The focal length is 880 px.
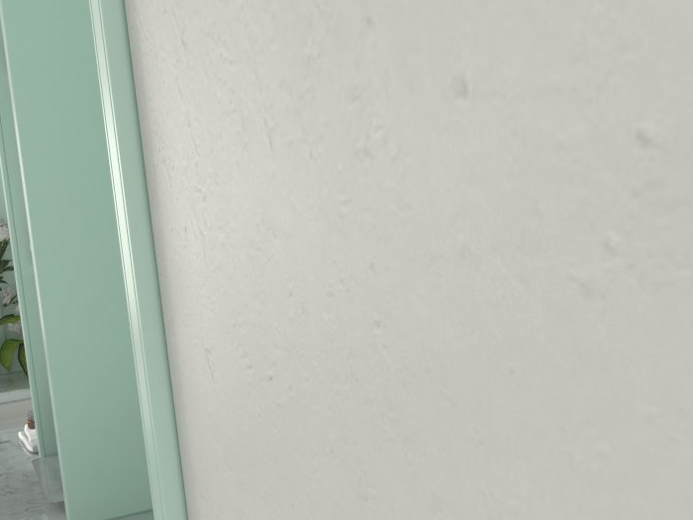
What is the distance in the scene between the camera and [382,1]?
0.34 meters

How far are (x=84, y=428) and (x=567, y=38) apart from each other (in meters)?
1.41

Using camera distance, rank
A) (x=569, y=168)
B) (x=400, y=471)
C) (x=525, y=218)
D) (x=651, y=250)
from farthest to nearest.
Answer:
(x=400, y=471) → (x=525, y=218) → (x=569, y=168) → (x=651, y=250)

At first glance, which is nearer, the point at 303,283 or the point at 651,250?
the point at 651,250

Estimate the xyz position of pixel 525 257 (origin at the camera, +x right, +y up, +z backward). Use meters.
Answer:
(0.06, 0.00, -0.28)

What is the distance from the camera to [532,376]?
0.29m

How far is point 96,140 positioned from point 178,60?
97 centimetres

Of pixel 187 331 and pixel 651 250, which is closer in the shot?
pixel 651 250

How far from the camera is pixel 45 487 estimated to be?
1.68 meters

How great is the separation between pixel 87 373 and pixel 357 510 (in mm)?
1185

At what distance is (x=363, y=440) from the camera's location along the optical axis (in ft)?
1.35

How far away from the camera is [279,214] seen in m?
0.47

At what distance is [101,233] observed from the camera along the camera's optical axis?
1522 mm

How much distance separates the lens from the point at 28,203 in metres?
1.47

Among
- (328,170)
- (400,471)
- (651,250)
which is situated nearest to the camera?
(651,250)

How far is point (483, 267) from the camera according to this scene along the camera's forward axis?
0.30m

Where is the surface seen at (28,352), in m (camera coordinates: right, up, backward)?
(-0.70, -0.20, -1.90)

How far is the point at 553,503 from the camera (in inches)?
11.3

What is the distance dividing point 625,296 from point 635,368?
0.07 ft

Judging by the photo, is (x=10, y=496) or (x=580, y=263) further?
(x=10, y=496)

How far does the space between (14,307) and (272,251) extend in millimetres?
3056

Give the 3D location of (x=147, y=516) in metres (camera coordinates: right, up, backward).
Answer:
(-0.35, -0.46, -1.54)

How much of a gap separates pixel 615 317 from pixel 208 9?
1.20ft
